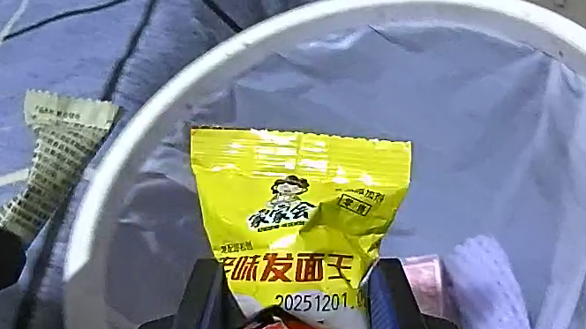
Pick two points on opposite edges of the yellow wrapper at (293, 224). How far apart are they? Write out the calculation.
Physical size ≈ 4.2 cm
Opposite edges: (285, 313), (302, 133)
Size in the image = √((302 − 285)² + (313 − 133)²) = 181 px
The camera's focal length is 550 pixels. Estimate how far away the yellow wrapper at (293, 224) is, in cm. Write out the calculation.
Distance from the camera = focal length × physical size ÷ size in the image = 550 × 4.2 ÷ 181 = 12.8 cm
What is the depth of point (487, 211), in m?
0.280
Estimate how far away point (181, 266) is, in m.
0.263
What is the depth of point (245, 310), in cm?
11.3
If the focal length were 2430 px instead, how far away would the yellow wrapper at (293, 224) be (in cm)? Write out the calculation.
Distance from the camera = focal length × physical size ÷ size in the image = 2430 × 4.2 ÷ 181 = 56.4 cm
